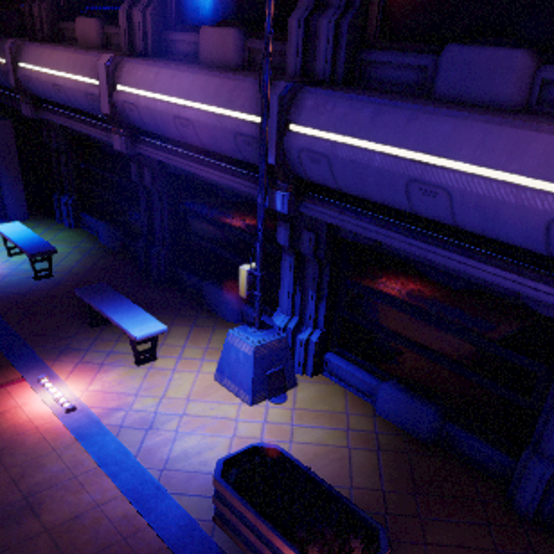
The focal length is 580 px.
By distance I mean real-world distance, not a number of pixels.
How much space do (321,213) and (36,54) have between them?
9.41 meters

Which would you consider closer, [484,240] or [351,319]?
[484,240]

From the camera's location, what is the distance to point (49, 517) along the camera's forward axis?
6.80m

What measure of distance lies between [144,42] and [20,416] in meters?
7.43

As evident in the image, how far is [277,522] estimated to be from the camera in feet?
19.6

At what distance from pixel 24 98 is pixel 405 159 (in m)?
12.1

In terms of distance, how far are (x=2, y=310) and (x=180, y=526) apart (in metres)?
7.43

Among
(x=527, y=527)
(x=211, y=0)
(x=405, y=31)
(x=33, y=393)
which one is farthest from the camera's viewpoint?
(x=211, y=0)

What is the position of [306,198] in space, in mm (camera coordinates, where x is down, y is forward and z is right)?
(-1057, 8778, 414)

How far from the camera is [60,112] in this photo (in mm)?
14868

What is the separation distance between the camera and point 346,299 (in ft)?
31.9

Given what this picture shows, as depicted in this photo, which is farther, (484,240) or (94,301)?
(94,301)

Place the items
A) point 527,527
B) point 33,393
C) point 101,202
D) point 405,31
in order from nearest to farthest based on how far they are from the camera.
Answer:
1. point 527,527
2. point 405,31
3. point 33,393
4. point 101,202

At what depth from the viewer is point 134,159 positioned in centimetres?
1338

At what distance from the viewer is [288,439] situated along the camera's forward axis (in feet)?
28.0

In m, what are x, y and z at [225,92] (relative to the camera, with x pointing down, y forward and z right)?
(-2.65, 9.25, -0.79)

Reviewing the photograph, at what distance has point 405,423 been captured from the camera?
886 cm

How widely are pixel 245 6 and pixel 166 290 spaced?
234 inches

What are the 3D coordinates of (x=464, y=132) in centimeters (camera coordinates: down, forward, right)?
(-142, 642, 193)

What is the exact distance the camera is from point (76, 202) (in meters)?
16.9

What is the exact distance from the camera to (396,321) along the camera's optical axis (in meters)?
9.13

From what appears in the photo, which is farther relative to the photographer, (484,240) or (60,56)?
(60,56)

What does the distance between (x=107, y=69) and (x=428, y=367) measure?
26.5 feet
